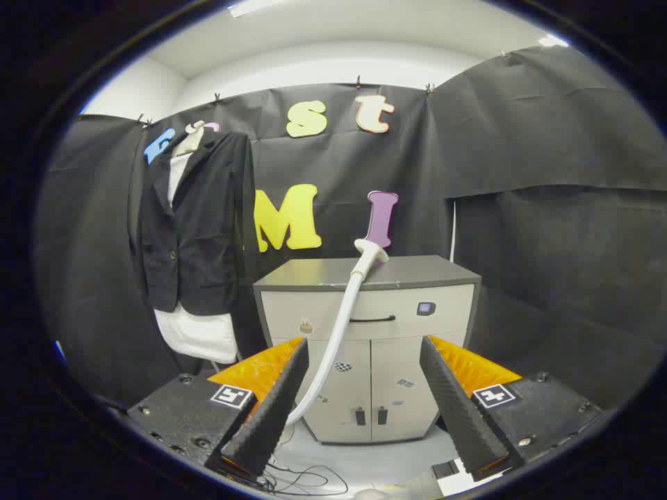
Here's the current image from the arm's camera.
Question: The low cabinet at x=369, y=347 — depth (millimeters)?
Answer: Estimated at 500 millimeters.

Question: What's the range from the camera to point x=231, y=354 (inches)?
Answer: Around 21.7 inches.

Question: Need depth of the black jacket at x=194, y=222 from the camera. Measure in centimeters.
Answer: Roughly 55.2 centimeters.

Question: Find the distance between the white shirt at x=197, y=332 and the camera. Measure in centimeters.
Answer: Roughly 53.5 centimeters from the viewpoint.

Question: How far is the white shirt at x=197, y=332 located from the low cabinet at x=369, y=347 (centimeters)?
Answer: Roughly 50.5 centimeters.

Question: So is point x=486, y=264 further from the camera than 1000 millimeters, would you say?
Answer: No.

